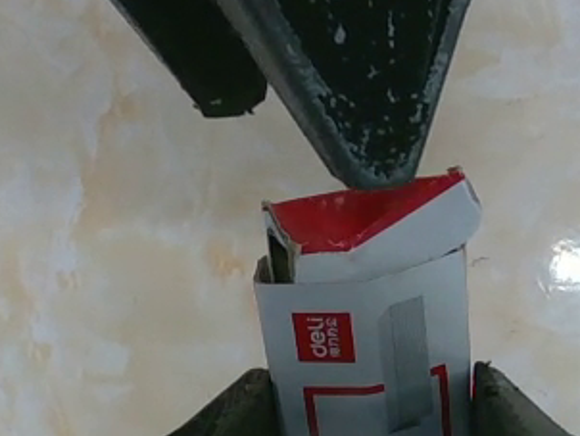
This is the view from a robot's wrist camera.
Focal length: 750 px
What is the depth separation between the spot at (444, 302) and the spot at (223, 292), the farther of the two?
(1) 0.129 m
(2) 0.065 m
(1)

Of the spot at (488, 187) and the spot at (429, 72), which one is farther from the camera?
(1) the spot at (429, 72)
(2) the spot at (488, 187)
(2)

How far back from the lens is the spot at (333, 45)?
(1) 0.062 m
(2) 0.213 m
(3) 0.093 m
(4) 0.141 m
(3)

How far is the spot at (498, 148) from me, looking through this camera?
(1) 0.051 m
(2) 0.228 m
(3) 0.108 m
(2)

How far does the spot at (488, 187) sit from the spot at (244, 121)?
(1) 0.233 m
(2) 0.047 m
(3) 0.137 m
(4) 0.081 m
(4)

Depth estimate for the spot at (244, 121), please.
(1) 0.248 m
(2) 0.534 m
(1)

